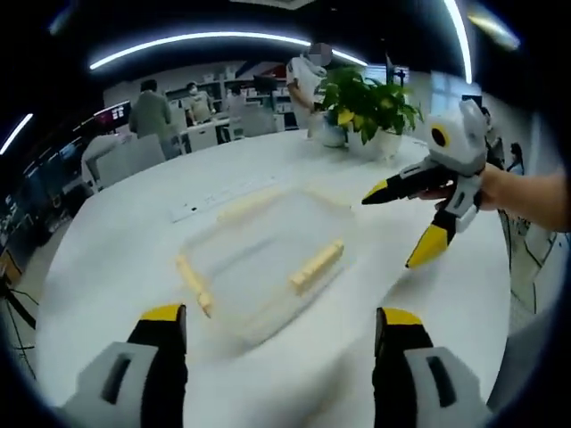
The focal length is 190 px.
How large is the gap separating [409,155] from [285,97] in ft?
15.12

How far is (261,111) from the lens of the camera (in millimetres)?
2501

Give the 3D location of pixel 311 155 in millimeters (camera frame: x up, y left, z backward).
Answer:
(225, -97, -623)

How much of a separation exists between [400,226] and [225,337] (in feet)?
1.02

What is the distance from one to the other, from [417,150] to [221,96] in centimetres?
556.0

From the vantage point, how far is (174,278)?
0.21m

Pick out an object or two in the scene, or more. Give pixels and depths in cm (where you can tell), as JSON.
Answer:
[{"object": "flat pale strip", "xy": [214, 198], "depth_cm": 39.1}, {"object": "potted plant", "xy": [375, 94], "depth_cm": 43.1}, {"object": "white table", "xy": [107, 259]}, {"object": "clear plastic container", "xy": [260, 257]}]

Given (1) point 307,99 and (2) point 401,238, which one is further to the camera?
(1) point 307,99

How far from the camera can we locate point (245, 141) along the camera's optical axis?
90.0 centimetres

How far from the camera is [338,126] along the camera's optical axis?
2.192ft

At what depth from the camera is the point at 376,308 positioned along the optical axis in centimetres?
17.3

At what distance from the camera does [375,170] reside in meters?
0.51

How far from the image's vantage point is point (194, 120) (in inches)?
135.80

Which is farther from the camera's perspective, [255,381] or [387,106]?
[387,106]

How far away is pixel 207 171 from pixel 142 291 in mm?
438

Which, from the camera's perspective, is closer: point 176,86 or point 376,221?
point 376,221

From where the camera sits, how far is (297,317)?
17.5 cm

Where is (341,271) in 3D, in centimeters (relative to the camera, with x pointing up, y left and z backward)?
(-6.4, -7.2, -22.2)
